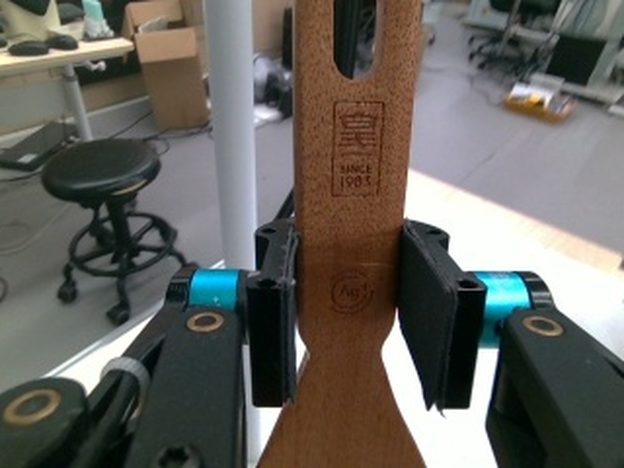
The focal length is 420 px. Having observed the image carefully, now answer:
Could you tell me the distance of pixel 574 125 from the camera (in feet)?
9.158

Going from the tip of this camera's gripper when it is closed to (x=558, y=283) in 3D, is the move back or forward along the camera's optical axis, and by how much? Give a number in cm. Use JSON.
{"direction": "forward", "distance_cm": 49.6}

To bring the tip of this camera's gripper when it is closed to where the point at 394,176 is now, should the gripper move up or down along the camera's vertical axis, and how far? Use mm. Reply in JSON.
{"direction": "up", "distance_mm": 20}

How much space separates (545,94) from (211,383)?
11.270ft

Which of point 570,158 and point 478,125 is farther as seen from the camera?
point 478,125

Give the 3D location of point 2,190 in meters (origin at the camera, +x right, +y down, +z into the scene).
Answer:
(-1.324, -0.188, 1.782)

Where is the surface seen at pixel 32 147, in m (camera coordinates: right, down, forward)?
(-1.358, -0.421, 2.022)

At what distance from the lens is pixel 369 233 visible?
9.4cm

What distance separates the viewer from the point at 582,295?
23.37 inches

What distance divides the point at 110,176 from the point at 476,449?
1054 mm

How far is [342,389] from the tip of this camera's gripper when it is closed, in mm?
32

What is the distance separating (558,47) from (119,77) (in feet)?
10.259

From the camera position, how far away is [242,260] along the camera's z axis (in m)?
0.229

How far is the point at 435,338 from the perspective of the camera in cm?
7.8

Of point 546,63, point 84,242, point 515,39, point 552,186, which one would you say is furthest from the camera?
point 515,39

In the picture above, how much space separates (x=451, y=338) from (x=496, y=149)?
8.634 ft

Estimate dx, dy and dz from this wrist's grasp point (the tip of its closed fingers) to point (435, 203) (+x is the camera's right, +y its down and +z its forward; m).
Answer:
(0.212, -0.061, 0.642)

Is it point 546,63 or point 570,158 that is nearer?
point 570,158

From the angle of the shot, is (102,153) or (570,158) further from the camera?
(570,158)

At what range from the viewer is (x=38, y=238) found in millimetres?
1555

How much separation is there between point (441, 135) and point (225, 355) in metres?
2.678

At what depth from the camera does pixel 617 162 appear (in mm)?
2398

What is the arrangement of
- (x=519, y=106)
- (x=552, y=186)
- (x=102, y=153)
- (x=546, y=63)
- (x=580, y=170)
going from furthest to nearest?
(x=546, y=63), (x=519, y=106), (x=580, y=170), (x=552, y=186), (x=102, y=153)

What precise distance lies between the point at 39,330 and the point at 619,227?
2.286 m

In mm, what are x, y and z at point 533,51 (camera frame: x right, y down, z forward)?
(1868, -1540, 3574)

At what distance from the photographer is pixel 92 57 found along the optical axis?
1.334m

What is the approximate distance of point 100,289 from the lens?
4.526 ft
